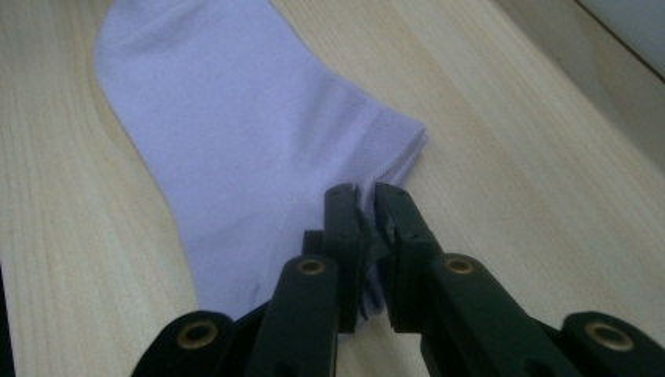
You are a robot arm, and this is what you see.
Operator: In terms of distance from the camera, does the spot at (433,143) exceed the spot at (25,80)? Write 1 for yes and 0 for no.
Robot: 0
